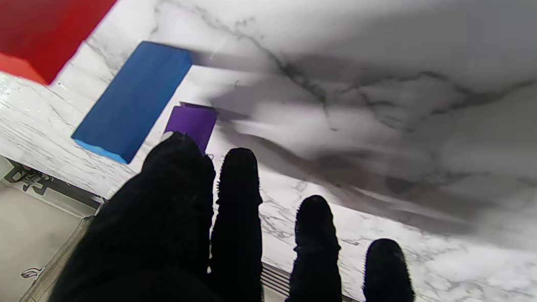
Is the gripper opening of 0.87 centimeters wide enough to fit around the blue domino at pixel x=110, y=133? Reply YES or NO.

NO

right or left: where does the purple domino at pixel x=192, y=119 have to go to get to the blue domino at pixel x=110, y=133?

Left

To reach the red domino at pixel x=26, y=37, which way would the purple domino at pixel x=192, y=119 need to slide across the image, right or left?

Left

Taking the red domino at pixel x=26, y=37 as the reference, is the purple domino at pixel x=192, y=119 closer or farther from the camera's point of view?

Farther

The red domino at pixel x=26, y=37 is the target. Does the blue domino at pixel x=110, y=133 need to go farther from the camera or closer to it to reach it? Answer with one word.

Closer

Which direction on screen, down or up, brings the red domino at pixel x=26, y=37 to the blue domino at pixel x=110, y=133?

Down

